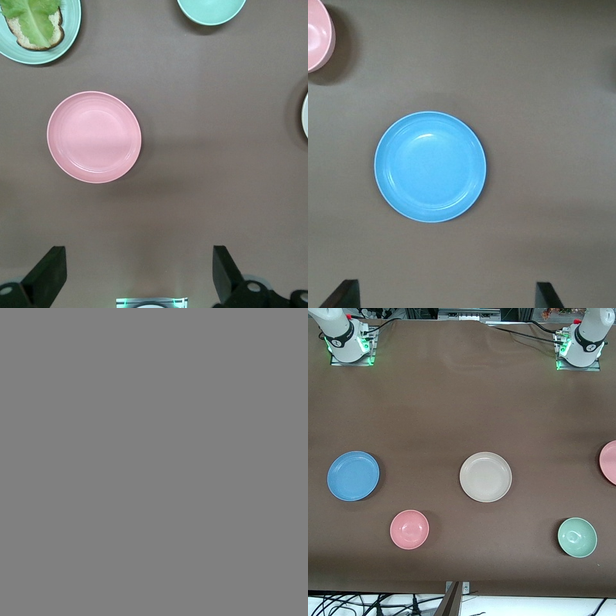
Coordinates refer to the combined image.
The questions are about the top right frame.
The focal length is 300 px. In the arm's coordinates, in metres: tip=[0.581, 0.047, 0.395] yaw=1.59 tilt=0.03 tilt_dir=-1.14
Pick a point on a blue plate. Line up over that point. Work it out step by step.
Blue plate: pixel (429, 166)
Where the gripper would land: (467, 185)
Gap right in the image ≈ -0.068 m
Gap up in the image ≈ 0.035 m
Image right, in the arm's axes = (cos(yaw), sin(yaw)) = (cos(1.59), sin(1.59)) = (-0.019, 1.000)
Image up, in the arm's axes = (-sin(yaw), cos(yaw)) = (-1.000, -0.019)
Move = gap right × image right + gap up × image up = -0.068 × (-0.019, 1.000) + 0.035 × (-1.000, -0.019) = (-0.034, -0.069) m
New position = tip + move = (0.581, 0.047) + (-0.034, -0.069) = (0.547, -0.022) m
Distance to move = √((-0.034)² + (-0.069)²) = 0.077 m
Lined up already (within 0.02 m)? 0.077 ≥ 0.02, so no
